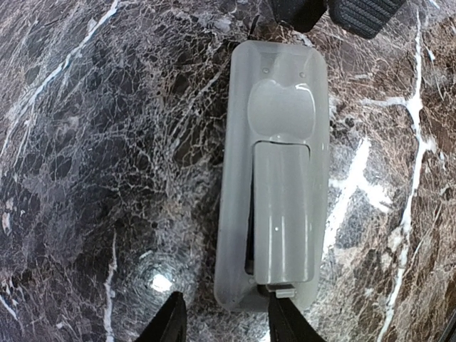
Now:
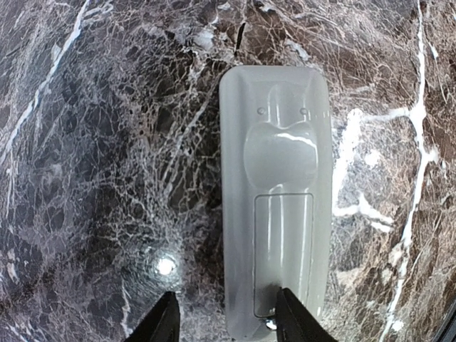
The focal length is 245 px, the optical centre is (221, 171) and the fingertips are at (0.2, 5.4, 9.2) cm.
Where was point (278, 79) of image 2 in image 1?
[282, 51]
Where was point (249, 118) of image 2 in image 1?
[255, 76]
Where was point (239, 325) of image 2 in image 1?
[227, 289]
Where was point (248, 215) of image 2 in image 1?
[247, 158]
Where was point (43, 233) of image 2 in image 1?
[46, 181]
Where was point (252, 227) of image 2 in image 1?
[251, 172]
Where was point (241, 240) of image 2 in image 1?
[239, 185]
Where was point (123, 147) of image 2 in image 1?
[140, 104]
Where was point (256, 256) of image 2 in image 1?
[254, 203]
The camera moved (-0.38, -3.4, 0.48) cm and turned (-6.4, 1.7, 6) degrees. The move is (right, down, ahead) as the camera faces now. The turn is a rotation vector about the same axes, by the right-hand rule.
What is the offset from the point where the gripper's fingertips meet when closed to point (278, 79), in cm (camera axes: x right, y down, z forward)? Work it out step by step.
Match in image 1: (282, 51)
Lens distortion: too large to triangulate
Estimated depth: about 9.4 cm
Right of the camera: about 2.3 cm
Down from the camera: about -3.8 cm
From the fingertips = (right, down, depth) - fingertips = (2.3, -3.8, 9.4) - (0.2, 5.4, 9.2) = (2.1, -9.2, 0.2) cm
Between the fingers? no
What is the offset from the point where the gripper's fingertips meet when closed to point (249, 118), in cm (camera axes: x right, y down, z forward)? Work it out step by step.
Match in image 1: (255, 76)
Lens distortion: small
With the camera's turn undone = (255, 76) rotated by (6.4, -1.7, -6) degrees = (237, 40)
Disparity in y = 40 - 118 = -78 px
Pixels from centre = 40 - 171 = -131 px
Depth = (focal length * move down - pixels from centre * move ahead) / disparity = (245 * (-3.4) - (-131) * 0.48) / (-78) = (-833 - (-62.88)) / (-78) = -770.12 / (-78) = 9.9 cm
Right of the camera = (x - centre x) * depth / focal length = (249 - 221) * 9.9 / 245 = 1.1 cm
Down from the camera = (y - centre y) * depth / focal length = (118 - 171) * 9.9 / 245 = -2.1 cm
From the fingertips = (right, down, depth) - fingertips = (1.1, -2.1, 9.9) - (0.2, 5.4, 9.2) = (0.9, -7.5, 0.7) cm
Between the fingers? no
